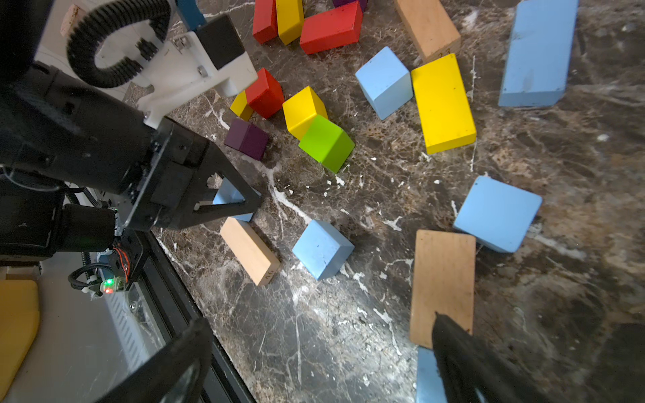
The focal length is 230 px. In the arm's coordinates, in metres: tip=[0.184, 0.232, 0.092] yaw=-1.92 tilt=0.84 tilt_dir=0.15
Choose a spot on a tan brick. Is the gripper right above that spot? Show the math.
Tan brick: pixel (249, 251)
Spot straight below the gripper: (376, 300)
Offset right in the image: about -0.114 m
Offset up in the image: about 0.034 m
Image right, in the arm's axes = (cos(yaw), sin(yaw)) = (cos(-1.92), sin(-1.92)) = (-0.342, -0.940)
Image up, in the arm's axes = (-sin(yaw), cos(yaw)) = (0.940, -0.342)
Move = offset right * image right + offset up * image up = -0.114 * (-0.342, -0.940) + 0.034 * (0.940, -0.342) = (0.071, 0.096) m
Goal = tip + move = (0.184, 0.232) + (0.071, 0.096) = (0.255, 0.328) m
Length of the move = sqrt(0.071^2 + 0.096^2) = 0.119 m
Lined up (within 0.02 m)? 0.119 >= 0.02, so no
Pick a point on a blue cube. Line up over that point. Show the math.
Blue cube: pixel (323, 249)
Spot straight below the gripper: (376, 300)
Offset right in the image: about -0.028 m
Offset up in the image: about 0.033 m
Image right, in the arm's axes = (cos(yaw), sin(yaw)) = (cos(-1.92), sin(-1.92)) = (-0.342, -0.940)
Image up, in the arm's axes = (-sin(yaw), cos(yaw)) = (0.940, -0.342)
Move = offset right * image right + offset up * image up = -0.028 * (-0.342, -0.940) + 0.033 * (0.940, -0.342) = (0.041, 0.015) m
Goal = tip + move = (0.184, 0.232) + (0.041, 0.015) = (0.225, 0.247) m
Length of the move = sqrt(0.041^2 + 0.015^2) = 0.044 m
Lined up to begin with (within 0.02 m)? 0.044 >= 0.02, so no
